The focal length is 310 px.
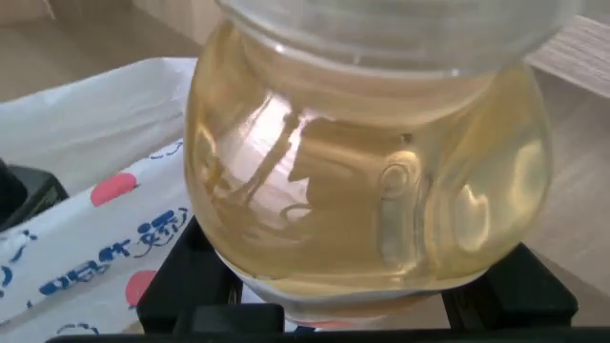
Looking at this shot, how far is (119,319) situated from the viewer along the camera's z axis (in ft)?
0.741

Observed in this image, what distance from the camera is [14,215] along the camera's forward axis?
7.87 inches

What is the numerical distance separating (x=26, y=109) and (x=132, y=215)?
13.4 centimetres

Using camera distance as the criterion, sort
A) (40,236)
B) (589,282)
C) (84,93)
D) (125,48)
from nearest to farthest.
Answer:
(40,236)
(84,93)
(589,282)
(125,48)

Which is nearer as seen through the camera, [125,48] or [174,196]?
[174,196]

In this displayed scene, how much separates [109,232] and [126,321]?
7.9 centimetres

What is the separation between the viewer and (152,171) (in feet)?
0.672

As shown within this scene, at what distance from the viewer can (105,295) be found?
218 millimetres

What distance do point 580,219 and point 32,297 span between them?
18.83 inches

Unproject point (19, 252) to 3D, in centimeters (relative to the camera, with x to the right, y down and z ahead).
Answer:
(-15.5, 4.5, 16.7)

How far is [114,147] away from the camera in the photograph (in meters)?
0.298

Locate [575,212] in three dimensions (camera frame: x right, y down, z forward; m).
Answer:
(0.287, 0.046, 0.327)

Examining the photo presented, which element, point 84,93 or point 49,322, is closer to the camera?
point 49,322

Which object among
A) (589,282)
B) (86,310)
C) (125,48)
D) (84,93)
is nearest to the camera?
(86,310)

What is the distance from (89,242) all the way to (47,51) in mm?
474

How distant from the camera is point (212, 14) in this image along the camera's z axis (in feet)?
1.714

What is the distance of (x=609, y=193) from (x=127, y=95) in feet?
1.563

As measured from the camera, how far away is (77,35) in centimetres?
54.5

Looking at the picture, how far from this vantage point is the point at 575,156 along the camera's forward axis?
0.990ft

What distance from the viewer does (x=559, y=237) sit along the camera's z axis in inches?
13.70

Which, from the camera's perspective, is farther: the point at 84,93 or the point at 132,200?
the point at 84,93

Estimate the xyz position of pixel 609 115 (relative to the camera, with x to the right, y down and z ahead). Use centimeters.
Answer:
(26.6, -4.7, 26.9)
